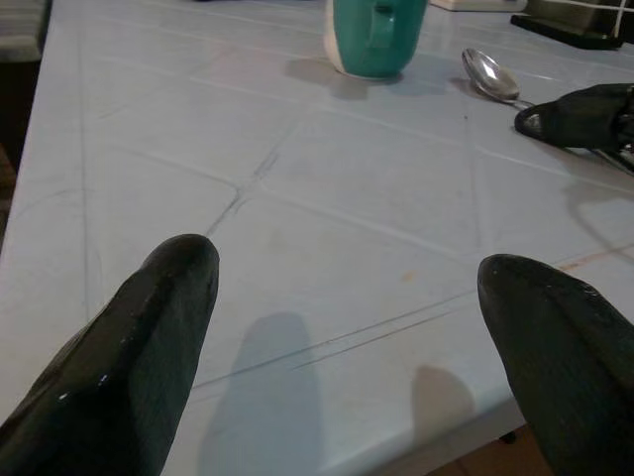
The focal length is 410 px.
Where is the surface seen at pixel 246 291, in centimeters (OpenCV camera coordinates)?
(-2.8, 1.9, 14.6)

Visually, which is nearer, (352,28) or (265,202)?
(265,202)

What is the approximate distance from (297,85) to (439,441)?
26.7cm

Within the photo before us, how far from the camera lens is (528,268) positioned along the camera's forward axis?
8.7 cm

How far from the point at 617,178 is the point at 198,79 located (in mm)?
293

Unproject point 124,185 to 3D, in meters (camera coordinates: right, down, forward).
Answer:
(-0.093, -0.024, 0.187)

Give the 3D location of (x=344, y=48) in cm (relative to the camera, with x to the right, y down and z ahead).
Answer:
(1.7, -15.0, 31.8)

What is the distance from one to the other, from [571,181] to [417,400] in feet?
0.60

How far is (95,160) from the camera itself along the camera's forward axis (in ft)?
0.67

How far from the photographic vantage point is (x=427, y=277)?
16.2cm

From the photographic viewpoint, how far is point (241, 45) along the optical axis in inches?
15.33

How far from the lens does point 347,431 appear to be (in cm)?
11.1

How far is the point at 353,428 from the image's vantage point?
112mm

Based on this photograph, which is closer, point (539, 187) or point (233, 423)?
point (233, 423)

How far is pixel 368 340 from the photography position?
0.14 m

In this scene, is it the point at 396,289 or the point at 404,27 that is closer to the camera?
the point at 396,289

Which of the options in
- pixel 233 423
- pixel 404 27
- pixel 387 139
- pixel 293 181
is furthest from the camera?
pixel 404 27

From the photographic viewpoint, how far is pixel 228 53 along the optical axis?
0.36 meters

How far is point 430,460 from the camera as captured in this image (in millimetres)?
124

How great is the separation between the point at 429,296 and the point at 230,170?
116 millimetres

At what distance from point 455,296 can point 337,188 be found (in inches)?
3.17

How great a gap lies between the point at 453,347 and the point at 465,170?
12.8cm

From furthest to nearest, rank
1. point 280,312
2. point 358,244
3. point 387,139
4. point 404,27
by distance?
1. point 404,27
2. point 387,139
3. point 358,244
4. point 280,312
